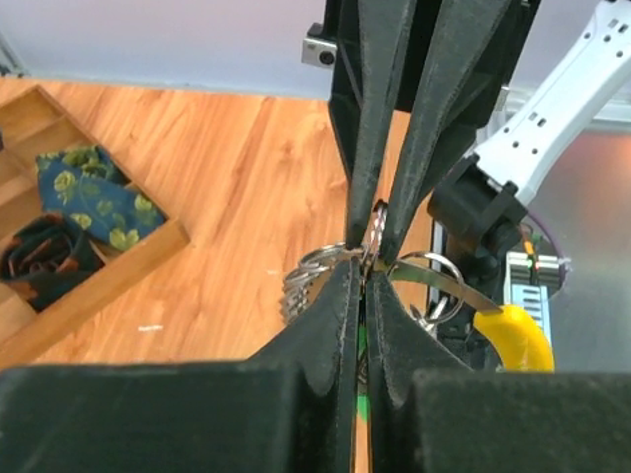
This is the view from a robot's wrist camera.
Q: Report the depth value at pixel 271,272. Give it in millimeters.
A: 615 mm
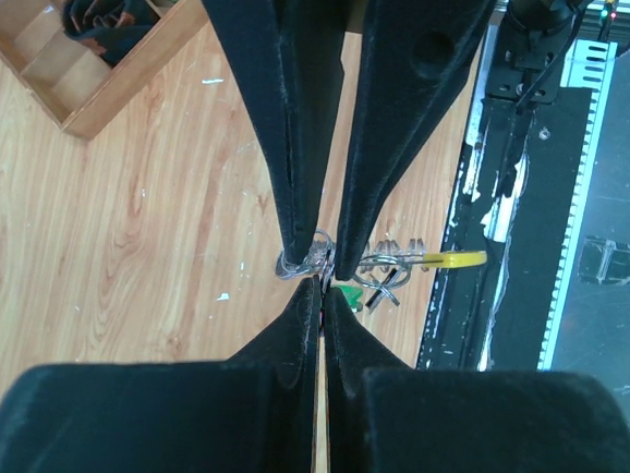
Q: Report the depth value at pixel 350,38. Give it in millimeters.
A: 478 mm
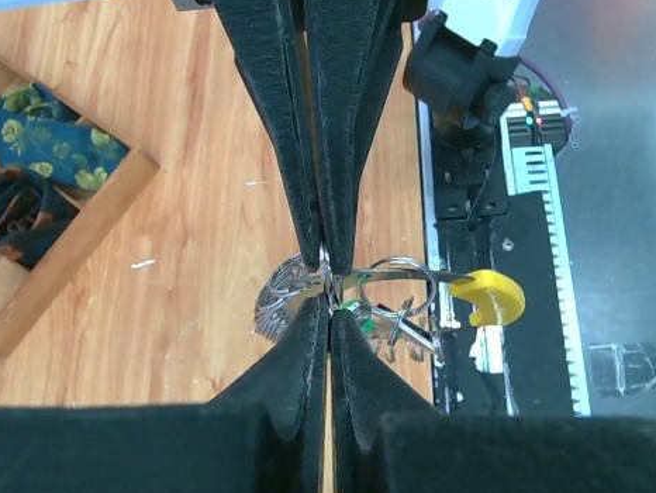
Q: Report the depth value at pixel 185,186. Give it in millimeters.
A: 607 mm
